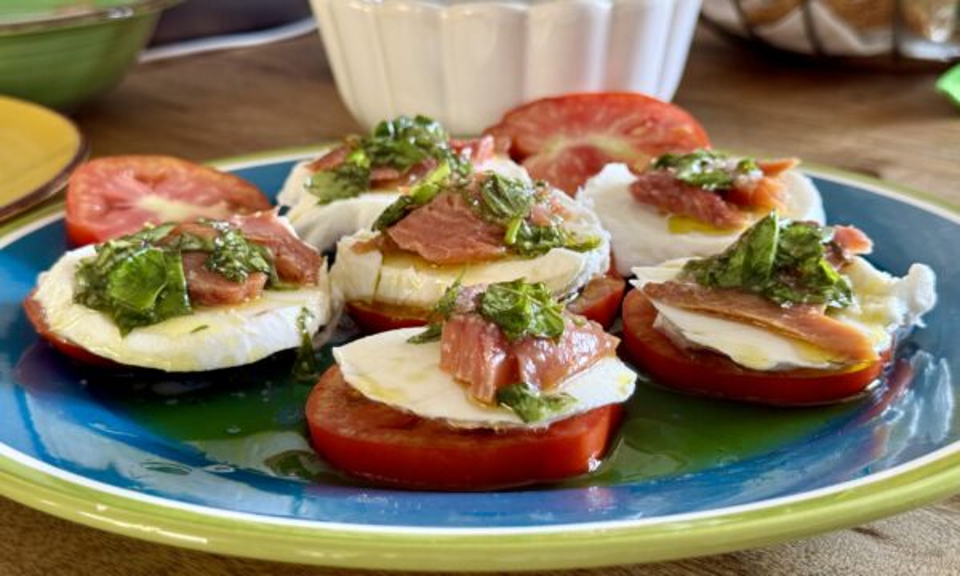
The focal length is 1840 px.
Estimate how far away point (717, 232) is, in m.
0.527
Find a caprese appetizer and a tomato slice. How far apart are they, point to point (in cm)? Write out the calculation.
Caprese appetizer: at (472, 396), depth ~ 42.0 cm
Tomato slice: at (445, 447), depth ~ 42.0 cm
Difference in the image plane ~ 1.3 cm
Depth difference = 42.0 - 42.0 = 0.0 cm
Straight-line distance = sqrt(difference in the image plane**2 + depth difference**2) = sqrt(1.3**2 + 0.0**2) = 1.3 cm
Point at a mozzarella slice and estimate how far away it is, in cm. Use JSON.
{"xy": [783, 351], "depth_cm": 45.5}
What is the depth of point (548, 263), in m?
0.497
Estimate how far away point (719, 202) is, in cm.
52.9
